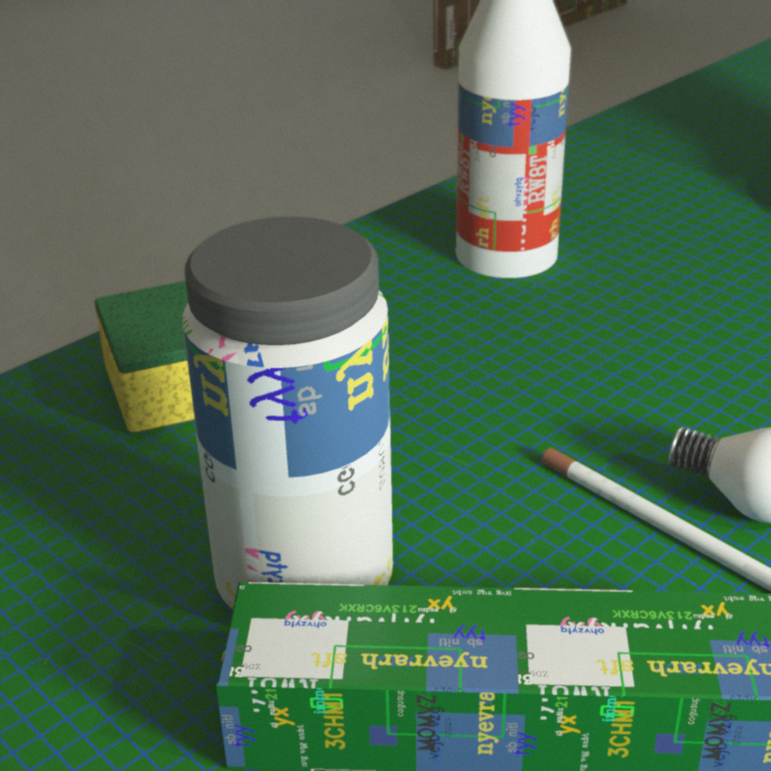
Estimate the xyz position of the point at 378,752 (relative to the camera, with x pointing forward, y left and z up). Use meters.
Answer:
(0.390, 0.002, -0.113)

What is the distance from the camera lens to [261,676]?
379 millimetres

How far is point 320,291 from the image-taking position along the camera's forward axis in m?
0.378

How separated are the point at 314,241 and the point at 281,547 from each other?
4.00 inches

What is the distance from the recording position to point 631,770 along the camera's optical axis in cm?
38.9

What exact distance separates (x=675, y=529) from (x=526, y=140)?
224mm

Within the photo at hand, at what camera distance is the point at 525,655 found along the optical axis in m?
0.384

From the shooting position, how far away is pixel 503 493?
51.1cm

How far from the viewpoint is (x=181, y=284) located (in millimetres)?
582

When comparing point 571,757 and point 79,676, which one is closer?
point 571,757

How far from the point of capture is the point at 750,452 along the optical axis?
477mm

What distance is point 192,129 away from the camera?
2776 millimetres

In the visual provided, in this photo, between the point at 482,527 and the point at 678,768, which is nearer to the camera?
the point at 678,768

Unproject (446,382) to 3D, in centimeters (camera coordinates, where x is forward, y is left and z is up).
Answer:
(57.8, -2.8, 0.1)

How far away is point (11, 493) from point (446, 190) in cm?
33.8

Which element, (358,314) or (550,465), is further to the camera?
(550,465)

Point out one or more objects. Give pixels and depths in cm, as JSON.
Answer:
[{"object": "jar", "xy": [291, 403], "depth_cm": 38.7}]

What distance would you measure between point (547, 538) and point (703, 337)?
17.0 cm
